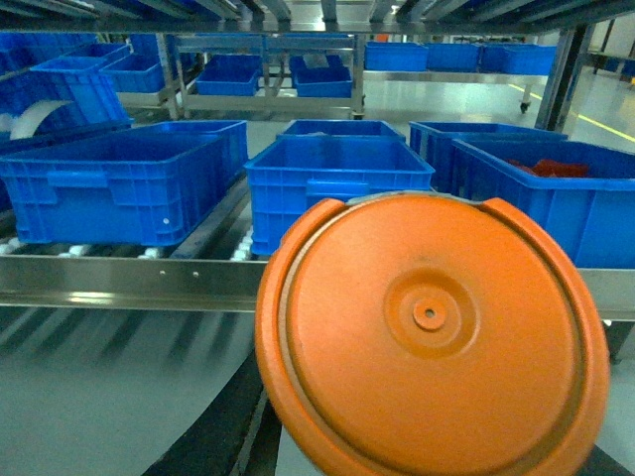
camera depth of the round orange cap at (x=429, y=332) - 2.6 inches
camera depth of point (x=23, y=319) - 42.5 inches
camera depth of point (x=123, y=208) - 28.1 inches
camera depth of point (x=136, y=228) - 28.7 inches
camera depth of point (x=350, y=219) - 2.8 inches
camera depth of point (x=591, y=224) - 25.7 inches
